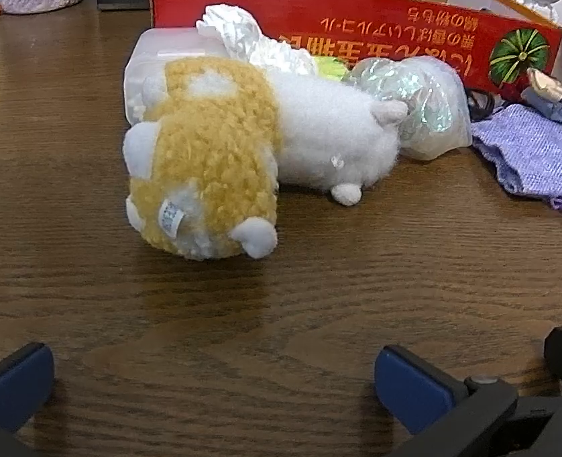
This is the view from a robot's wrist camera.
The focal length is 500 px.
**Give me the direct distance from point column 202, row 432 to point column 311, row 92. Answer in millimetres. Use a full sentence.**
Point column 311, row 92 lies at a distance from point column 202, row 432 of about 149 millimeters.

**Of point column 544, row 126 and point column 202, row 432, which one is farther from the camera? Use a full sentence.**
Looking at point column 202, row 432 and point column 544, row 126, the one further back is point column 544, row 126.

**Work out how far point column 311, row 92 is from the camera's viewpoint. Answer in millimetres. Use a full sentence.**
From where the picture was taken, point column 311, row 92 is about 218 millimeters away.

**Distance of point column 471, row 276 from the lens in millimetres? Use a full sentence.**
Point column 471, row 276 sits 205 millimeters from the camera.

